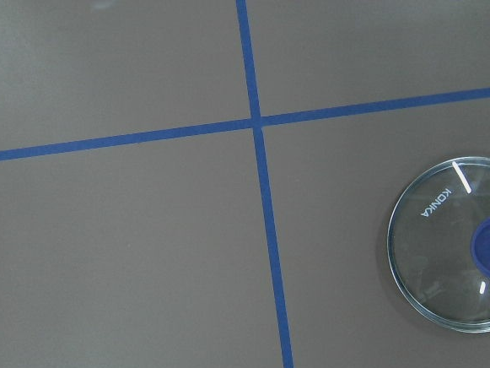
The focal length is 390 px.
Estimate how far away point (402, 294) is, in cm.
39.2
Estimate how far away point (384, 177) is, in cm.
40.6
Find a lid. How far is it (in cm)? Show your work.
Pixel: (438, 238)
Opposite edges: (438, 165), (438, 322)
Span in pixels = 322 − 165 = 157 px
True span ≈ 15.9 cm
Distance = focal length × true span ÷ span in pixels = 390 × 15.9 ÷ 157 = 39.5 cm
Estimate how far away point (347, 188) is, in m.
0.406
